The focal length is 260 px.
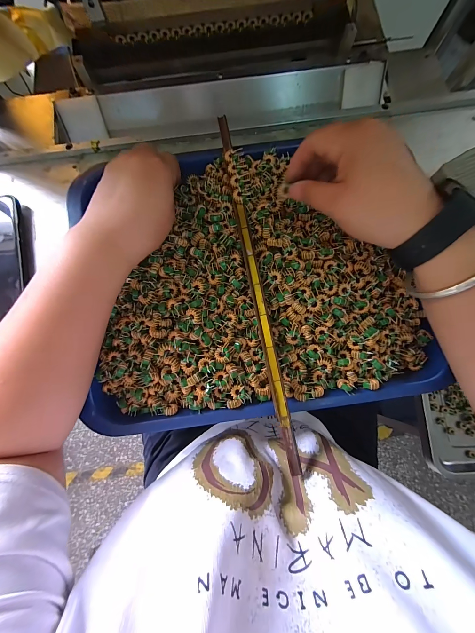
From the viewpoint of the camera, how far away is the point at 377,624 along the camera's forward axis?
13.6cm

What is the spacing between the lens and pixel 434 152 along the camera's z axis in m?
0.338

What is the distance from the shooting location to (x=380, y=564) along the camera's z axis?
151 millimetres

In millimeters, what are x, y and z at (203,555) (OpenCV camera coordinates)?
(-19, 136, 149)

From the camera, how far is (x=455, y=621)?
0.426 feet

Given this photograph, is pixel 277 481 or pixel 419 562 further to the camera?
pixel 277 481

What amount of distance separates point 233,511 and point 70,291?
0.629 ft

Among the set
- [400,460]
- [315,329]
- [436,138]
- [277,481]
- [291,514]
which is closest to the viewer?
[291,514]

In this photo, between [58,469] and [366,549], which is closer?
[366,549]

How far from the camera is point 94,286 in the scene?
203mm

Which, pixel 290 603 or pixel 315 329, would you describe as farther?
pixel 315 329

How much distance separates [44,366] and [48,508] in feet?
0.317

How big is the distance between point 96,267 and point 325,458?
0.800 ft

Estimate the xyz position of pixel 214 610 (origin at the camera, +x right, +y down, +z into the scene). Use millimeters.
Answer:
(-11, 146, 129)

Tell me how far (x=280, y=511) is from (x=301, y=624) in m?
0.056

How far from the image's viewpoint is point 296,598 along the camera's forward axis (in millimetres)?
157

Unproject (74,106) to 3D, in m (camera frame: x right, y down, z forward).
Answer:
(-0.221, -0.284, 0.354)

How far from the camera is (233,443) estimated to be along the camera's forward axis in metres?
0.248

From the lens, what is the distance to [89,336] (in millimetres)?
212

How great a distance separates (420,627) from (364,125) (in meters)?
0.283

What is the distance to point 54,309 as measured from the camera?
0.190m

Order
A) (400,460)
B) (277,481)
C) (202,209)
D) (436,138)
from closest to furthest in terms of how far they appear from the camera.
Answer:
1. (277,481)
2. (202,209)
3. (436,138)
4. (400,460)

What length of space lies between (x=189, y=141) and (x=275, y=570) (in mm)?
444
